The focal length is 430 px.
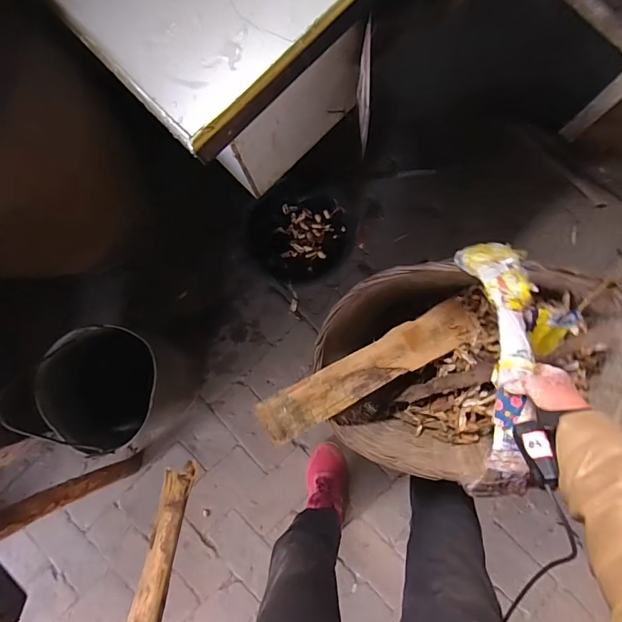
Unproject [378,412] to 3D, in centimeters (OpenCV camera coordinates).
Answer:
(14.2, 21.2, 90.3)

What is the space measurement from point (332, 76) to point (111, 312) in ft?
2.705

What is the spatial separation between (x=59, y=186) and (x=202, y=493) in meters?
0.846

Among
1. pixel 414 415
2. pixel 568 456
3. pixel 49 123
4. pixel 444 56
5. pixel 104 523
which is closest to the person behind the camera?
pixel 568 456

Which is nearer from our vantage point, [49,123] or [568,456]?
[568,456]

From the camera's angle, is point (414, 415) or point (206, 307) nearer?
point (414, 415)

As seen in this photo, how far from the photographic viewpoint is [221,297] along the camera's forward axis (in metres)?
1.219

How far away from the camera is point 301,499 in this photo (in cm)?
113.9

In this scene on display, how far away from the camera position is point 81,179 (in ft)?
2.539

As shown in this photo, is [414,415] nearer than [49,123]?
No

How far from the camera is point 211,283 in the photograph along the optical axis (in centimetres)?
121.8

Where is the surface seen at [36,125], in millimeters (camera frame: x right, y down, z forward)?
(-400, -270, 626)

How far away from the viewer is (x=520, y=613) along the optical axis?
1.125 m

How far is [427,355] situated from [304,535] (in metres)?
0.401

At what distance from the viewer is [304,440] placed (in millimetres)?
1149

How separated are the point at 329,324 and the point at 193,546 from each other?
32.03 inches

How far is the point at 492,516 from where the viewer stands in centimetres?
111.6

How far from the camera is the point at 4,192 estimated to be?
613 millimetres

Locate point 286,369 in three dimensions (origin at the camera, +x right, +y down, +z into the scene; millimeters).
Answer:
(-69, 162, 1198)

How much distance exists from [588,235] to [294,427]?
0.977 m

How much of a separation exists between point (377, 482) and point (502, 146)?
97.3cm

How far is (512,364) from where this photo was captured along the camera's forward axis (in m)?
0.571

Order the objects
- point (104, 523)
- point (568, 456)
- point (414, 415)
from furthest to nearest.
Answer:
point (104, 523) → point (414, 415) → point (568, 456)
